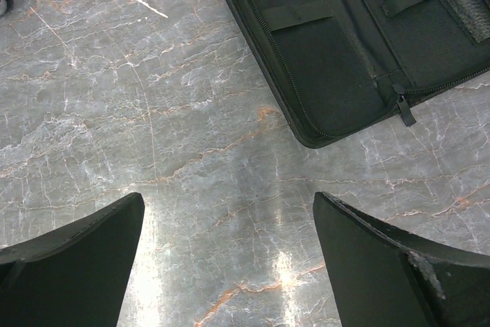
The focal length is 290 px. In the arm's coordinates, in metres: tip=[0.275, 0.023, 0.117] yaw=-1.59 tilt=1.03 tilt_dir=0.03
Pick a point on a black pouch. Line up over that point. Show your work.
Black pouch: at (361, 57)
Spot straight below the gripper: (240, 202)
Gap right in the image ~ 0.106 m
Gap up in the image ~ 0.121 m
Image right, in the arm's axes = (cos(yaw), sin(yaw)) = (cos(-1.59), sin(-1.59)) = (-0.019, -1.000)
Image up, in the arm's axes = (-sin(yaw), cos(yaw)) = (1.000, -0.019)
Move = gap right * image right + gap up * image up = 0.106 * (-0.019, -1.000) + 0.121 * (1.000, -0.019) = (0.119, -0.108) m
New position = tip + move = (0.275, 0.023) + (0.119, -0.108) = (0.394, -0.085) m
Length of the move = sqrt(0.119**2 + (-0.108)**2) = 0.161 m
Lined up before the move (within 0.02 m)? 0.161 >= 0.02, so no
